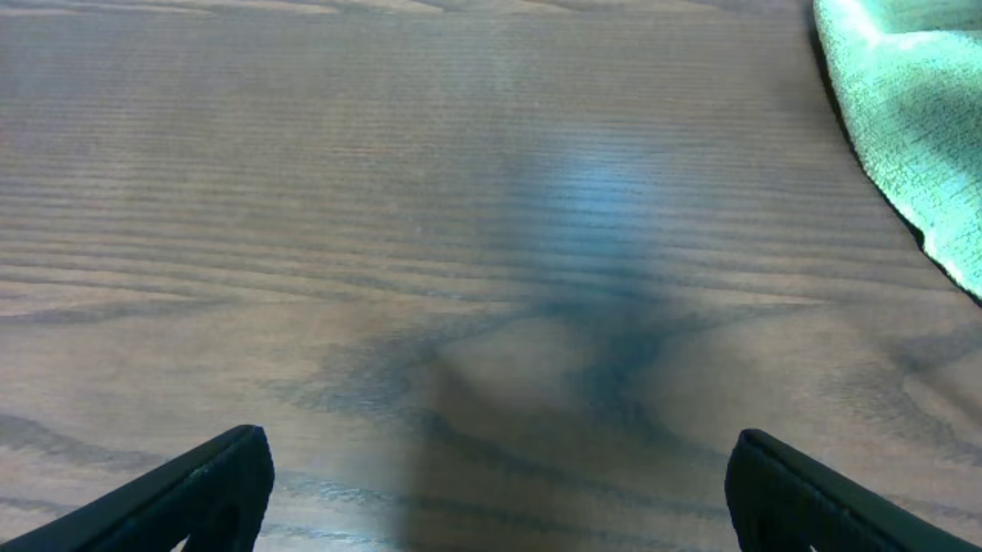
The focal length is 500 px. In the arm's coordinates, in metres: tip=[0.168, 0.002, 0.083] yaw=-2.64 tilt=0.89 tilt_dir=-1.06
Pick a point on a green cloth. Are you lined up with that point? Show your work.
Green cloth: pixel (901, 45)
Where the gripper would land, going straight down: (494, 480)
Offset right in the picture ~ 0.204 m
Offset up in the picture ~ 0.204 m
Picture right, in the arm's axes = (cos(yaw), sin(yaw)) = (cos(-2.64), sin(-2.64)) = (-0.877, -0.481)
Picture up, in the arm's axes = (-sin(yaw), cos(yaw)) = (0.481, -0.877)
Move = offset right * picture right + offset up * picture up = 0.204 * (-0.877, -0.481) + 0.204 * (0.481, -0.877) = (-0.081, -0.277) m
New position = tip + move = (0.168, 0.002) + (-0.081, -0.277) = (0.087, -0.275) m
Distance to move = sqrt((-0.081)**2 + (-0.277)**2) = 0.289 m
Lined up (within 0.02 m)? 0.289 >= 0.02, so no
